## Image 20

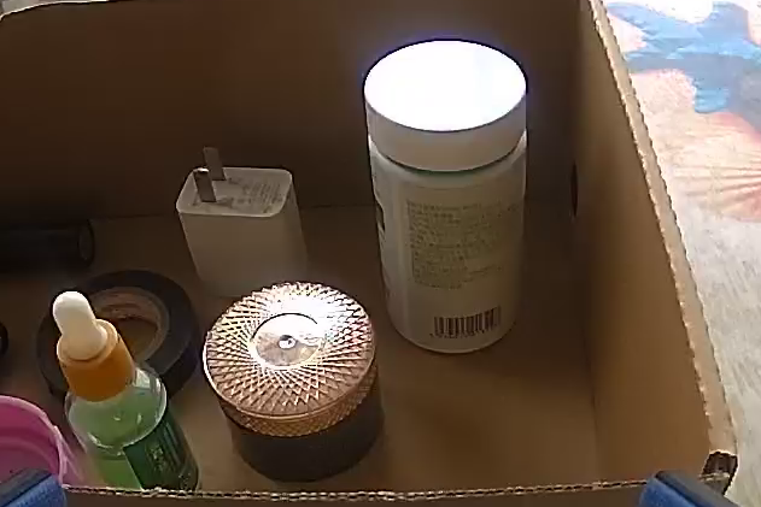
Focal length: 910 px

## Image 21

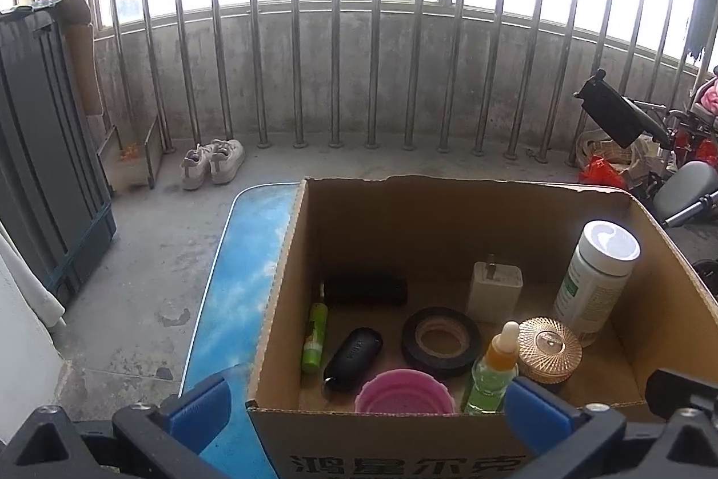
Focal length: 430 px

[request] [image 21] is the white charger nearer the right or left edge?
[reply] right
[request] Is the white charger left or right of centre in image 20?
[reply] left
